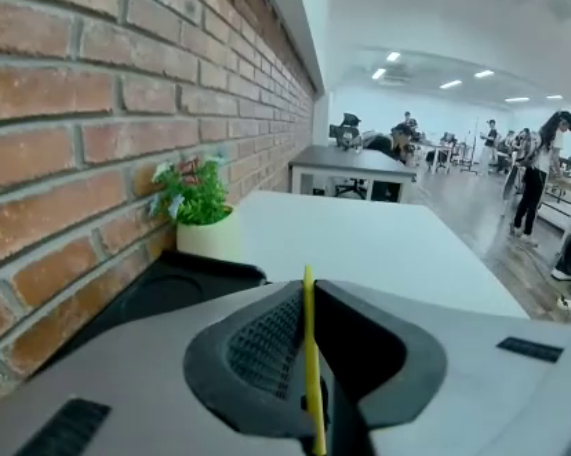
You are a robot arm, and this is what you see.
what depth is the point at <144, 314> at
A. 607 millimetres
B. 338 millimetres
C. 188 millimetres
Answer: C
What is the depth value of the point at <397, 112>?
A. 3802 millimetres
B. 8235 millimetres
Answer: A
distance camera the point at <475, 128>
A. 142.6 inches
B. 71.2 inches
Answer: A
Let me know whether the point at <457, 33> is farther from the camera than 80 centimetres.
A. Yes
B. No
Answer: A
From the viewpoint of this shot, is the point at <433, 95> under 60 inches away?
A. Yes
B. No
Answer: B
